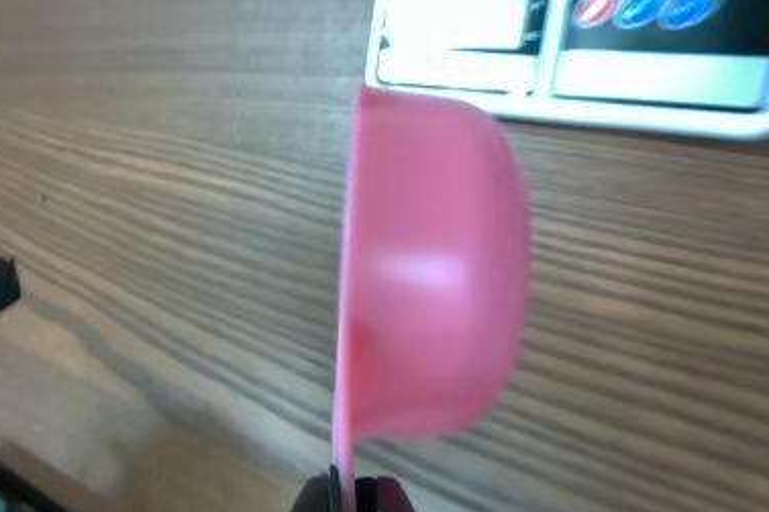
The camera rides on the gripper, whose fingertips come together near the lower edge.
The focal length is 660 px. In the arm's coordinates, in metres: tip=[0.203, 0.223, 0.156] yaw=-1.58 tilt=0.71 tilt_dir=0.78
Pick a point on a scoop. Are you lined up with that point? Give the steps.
Scoop: at (413, 337)
Spot straight below the gripper: (596, 382)
Error right in the picture ≈ 0.007 m (measured parallel to the ground, though from here the point appears left of the landing spot)
Error up in the picture ≈ 0.025 m
Picture right, in the arm's axes = (cos(yaw), sin(yaw)) = (cos(-1.58), sin(-1.58)) = (-0.009, -1.000)
Picture up, in the arm's axes = (-sin(yaw), cos(yaw)) = (1.000, -0.009)
Move = error right × picture right + error up × picture up = 0.007 × (-0.009, -1.000) + 0.025 × (1.000, -0.009) = (0.025, -0.007) m
Target = tip + move = (0.203, 0.223) + (0.025, -0.007) = (0.228, 0.216) m
Distance to move = √(0.025² + (-0.007)²) = 0.026 m
Lined up (within 0.02 m)? 0.026 ≥ 0.02, so no
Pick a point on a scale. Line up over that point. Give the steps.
Scale: at (602, 13)
Spot straight below the gripper: (596, 382)
Error right in the picture ≈ 0.008 m
Error up in the picture ≈ 0.126 m
Picture right, in the arm's axes = (cos(yaw), sin(yaw)) = (cos(-1.58), sin(-1.58)) = (-0.009, -1.000)
Picture up, in the arm's axes = (-sin(yaw), cos(yaw)) = (1.000, -0.009)
Move = error right × picture right + error up × picture up = 0.008 × (-0.009, -1.000) + 0.126 × (1.000, -0.009) = (0.126, -0.009) m
Target = tip + move = (0.203, 0.223) + (0.126, -0.009) = (0.329, 0.214) m
Distance to move = √(0.126² + (-0.009)²) = 0.126 m
Already lined up (within 0.02 m)? 0.126 ≥ 0.02, so no
